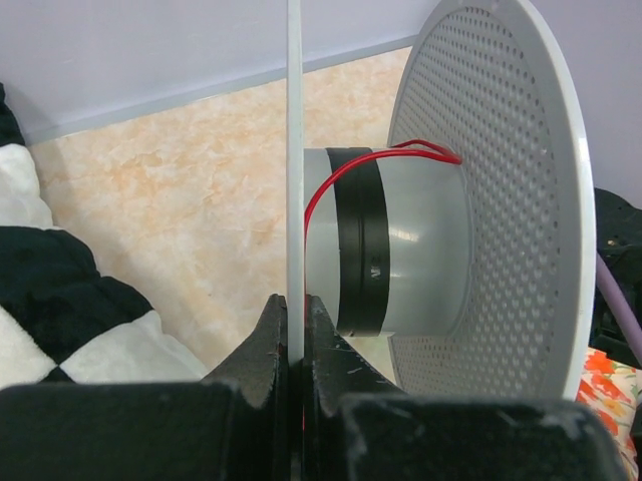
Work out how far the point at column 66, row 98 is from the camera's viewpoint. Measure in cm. 59.7
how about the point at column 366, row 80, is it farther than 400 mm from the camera Yes
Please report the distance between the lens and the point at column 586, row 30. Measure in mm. 730
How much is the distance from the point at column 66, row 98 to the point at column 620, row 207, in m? 0.665
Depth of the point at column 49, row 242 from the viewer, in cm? 42.1
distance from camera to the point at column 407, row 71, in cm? 20.6
